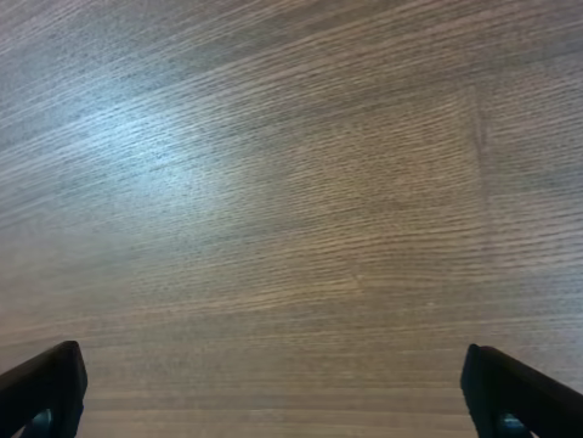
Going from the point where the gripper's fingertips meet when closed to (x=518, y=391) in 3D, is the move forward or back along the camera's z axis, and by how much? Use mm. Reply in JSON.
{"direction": "back", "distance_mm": 18}

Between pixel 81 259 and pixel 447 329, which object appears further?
pixel 81 259

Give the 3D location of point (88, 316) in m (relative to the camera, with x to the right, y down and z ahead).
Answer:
(-0.162, 0.078, 0.309)

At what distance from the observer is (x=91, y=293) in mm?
300

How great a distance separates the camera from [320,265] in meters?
0.24

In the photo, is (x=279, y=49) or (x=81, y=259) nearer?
(x=279, y=49)

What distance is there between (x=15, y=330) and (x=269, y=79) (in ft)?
1.03

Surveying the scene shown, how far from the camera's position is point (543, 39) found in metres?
0.18

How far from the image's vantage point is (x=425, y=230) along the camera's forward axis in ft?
0.71

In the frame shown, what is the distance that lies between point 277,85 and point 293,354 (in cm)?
17.4

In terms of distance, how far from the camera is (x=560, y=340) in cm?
21.8

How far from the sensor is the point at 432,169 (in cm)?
20.6

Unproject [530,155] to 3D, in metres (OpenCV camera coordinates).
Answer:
(0.116, -0.031, 0.193)

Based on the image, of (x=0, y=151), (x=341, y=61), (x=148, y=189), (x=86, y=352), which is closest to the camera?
(x=341, y=61)

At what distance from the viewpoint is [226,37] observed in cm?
21.1

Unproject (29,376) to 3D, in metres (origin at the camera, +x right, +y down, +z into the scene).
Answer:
(-0.049, 0.029, 0.072)

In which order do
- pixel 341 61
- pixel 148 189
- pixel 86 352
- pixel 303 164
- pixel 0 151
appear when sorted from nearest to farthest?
1. pixel 341 61
2. pixel 303 164
3. pixel 148 189
4. pixel 0 151
5. pixel 86 352

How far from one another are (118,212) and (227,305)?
0.325 ft

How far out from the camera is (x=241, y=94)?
21.9 cm

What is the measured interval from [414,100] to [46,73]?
0.23m

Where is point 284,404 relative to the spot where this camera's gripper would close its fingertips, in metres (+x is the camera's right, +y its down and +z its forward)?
(-0.003, 0.100, 0.190)

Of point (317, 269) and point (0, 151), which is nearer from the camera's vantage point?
point (317, 269)

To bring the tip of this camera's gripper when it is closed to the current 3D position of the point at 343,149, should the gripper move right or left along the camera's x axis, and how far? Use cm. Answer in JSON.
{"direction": "right", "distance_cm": 3.0}

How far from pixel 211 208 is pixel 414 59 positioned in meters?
0.14

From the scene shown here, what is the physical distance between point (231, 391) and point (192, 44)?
0.785 ft

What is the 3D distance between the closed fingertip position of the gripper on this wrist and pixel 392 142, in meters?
0.14

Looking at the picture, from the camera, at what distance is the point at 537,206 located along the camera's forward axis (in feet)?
0.65
